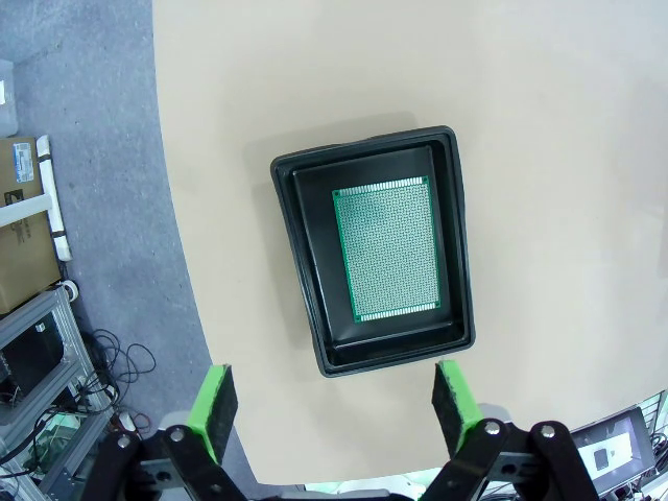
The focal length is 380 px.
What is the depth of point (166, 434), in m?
0.11
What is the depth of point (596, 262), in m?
0.32
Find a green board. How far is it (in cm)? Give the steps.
Pixel: (383, 218)
Edge pixels: (343, 256), (434, 241)
Size in the image = √((434 - 343)² + (256 - 241)²) = 92 px
Real size ≈ 7.8 cm
Distance from the camera = focal length · real size / size in the image = 380 · 7.8 / 92 = 32.2 cm
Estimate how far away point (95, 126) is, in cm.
105.5
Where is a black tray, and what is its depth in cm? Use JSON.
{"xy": [349, 344], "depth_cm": 33.6}
